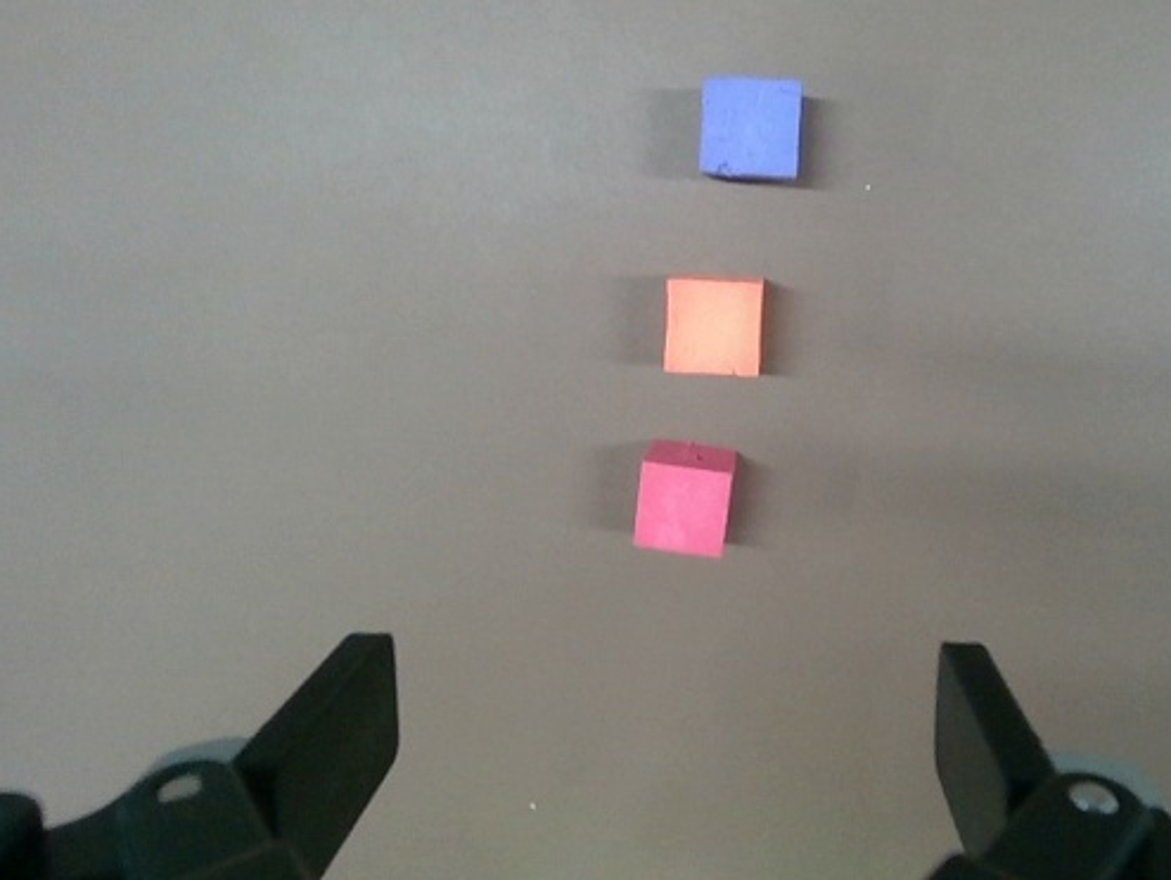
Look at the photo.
With y measured downward from the top of the image, whose center has the lower y number, the bluish-purple cube located at (752,117) or the orange block located at (709,311)?
Answer:
the bluish-purple cube
Starting a slow upward pan at the bottom of the picture, which would a viewer see before the other: the pinkish-red matte cube located at (683,477) or the bluish-purple cube located at (752,117)?
Answer:
the pinkish-red matte cube
